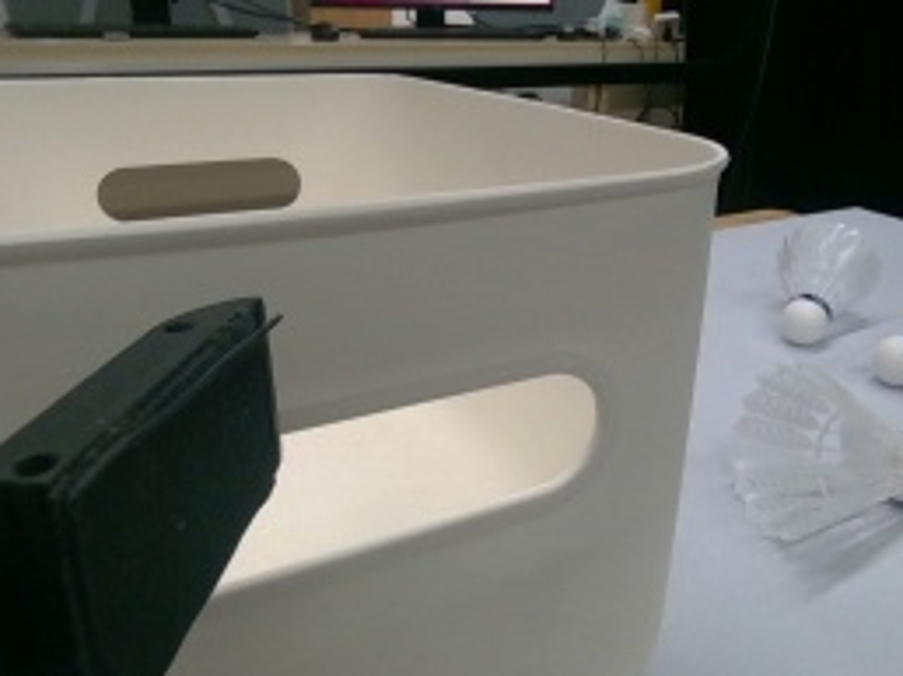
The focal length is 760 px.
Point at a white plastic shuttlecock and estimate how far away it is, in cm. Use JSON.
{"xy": [827, 257], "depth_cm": 45.6}
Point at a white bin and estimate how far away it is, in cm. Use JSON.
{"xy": [477, 267], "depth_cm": 12.7}
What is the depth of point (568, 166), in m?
0.23
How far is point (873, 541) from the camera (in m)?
0.28
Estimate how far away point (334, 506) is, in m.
0.28
